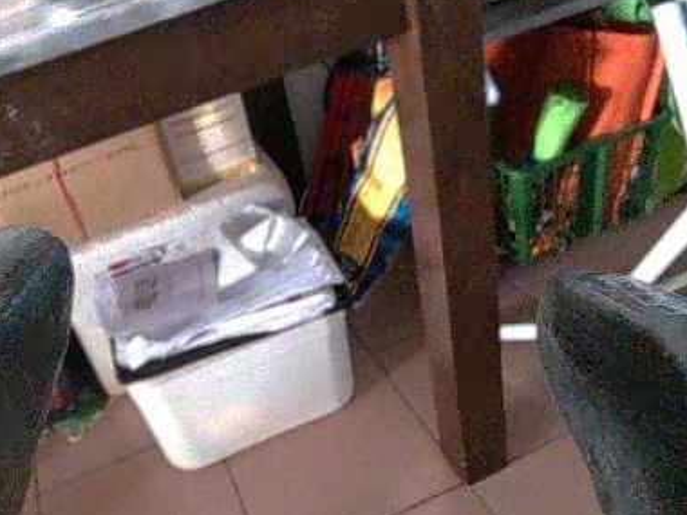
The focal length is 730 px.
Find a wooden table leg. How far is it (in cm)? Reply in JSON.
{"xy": [438, 60], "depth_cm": 62.6}
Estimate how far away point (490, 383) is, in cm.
87.6
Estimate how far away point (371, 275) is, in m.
1.201
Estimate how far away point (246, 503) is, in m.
1.017
